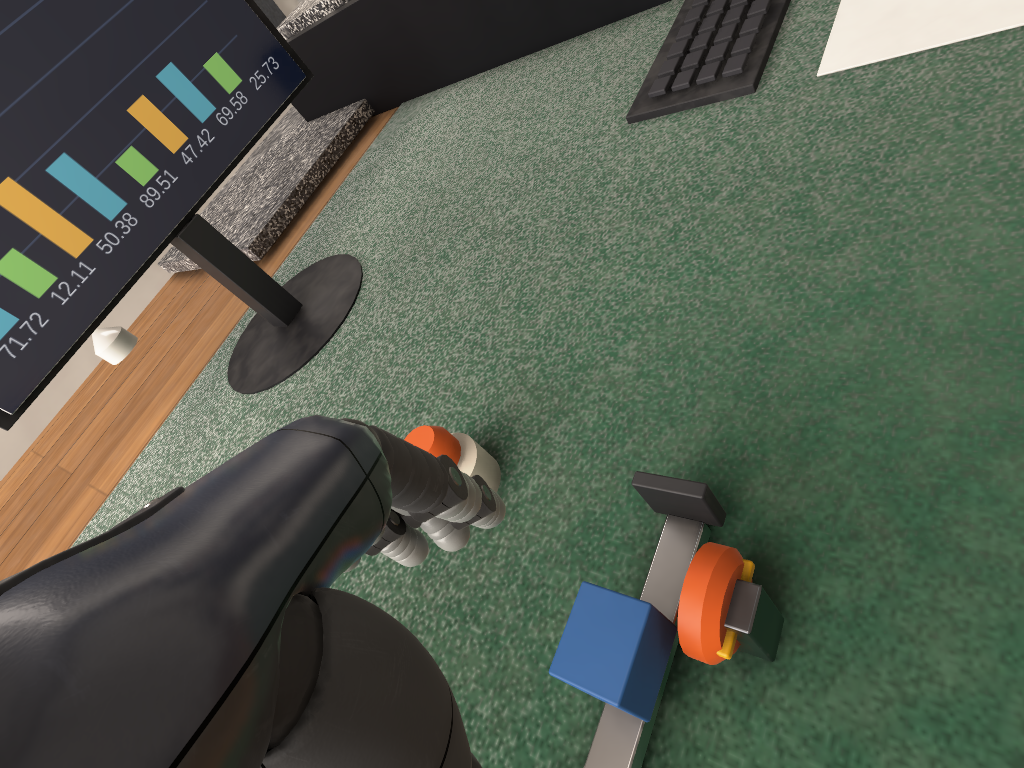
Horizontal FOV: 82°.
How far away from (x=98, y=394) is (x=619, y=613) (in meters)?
1.529

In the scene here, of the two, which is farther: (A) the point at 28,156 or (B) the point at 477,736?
(A) the point at 28,156

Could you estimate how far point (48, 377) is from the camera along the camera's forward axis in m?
0.790

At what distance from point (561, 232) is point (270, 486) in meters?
0.726

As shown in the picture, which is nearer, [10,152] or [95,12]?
[10,152]

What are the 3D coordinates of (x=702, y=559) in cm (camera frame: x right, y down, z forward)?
(11.6, 10.7, 35.9)

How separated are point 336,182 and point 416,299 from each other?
0.699 metres

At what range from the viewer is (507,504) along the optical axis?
0.569 m

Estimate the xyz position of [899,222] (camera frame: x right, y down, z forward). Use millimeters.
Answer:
(341, -142, 520)

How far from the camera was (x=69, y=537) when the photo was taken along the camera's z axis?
1.058 meters

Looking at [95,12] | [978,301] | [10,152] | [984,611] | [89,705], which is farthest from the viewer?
[95,12]

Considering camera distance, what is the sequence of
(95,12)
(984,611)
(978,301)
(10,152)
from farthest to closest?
(95,12) > (10,152) > (978,301) > (984,611)

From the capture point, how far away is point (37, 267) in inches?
30.20

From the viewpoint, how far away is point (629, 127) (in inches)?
33.41

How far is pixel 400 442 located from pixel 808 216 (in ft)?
1.833

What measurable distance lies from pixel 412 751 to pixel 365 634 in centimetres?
2.0

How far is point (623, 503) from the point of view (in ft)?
1.651

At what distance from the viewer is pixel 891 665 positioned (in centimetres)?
34.8

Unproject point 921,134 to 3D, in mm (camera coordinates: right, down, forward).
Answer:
(391, -238, 563)

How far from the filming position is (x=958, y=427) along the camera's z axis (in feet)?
1.319

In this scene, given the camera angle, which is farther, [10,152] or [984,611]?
[10,152]

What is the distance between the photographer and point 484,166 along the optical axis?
102.6 cm

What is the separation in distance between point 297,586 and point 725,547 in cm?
33.2
